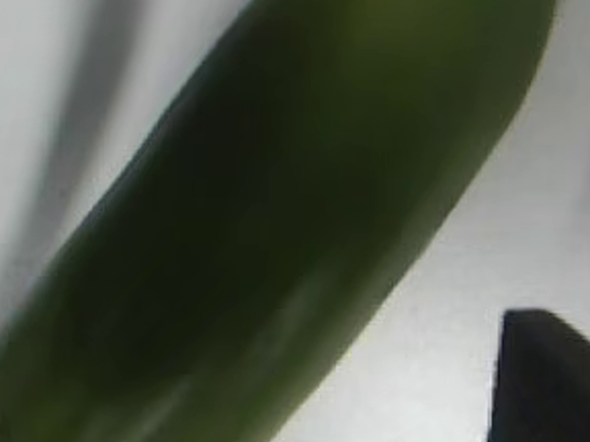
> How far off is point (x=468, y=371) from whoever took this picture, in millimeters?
171mm
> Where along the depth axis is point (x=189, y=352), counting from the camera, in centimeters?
14.1cm
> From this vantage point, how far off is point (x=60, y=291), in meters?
0.148m
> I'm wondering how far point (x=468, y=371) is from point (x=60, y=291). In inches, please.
2.7in
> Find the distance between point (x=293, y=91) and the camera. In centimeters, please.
14.1cm
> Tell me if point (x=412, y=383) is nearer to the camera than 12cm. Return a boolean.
false
